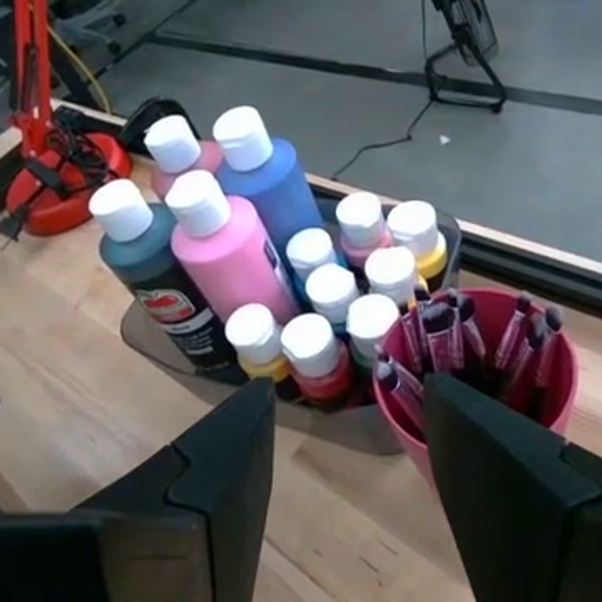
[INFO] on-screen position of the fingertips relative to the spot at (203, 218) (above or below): below
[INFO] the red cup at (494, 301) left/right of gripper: right
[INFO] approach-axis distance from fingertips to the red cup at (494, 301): 0.121 metres
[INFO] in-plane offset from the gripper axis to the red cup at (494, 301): 0.069 metres to the right, then 0.026 metres down
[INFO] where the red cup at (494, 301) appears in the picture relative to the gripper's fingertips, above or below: above
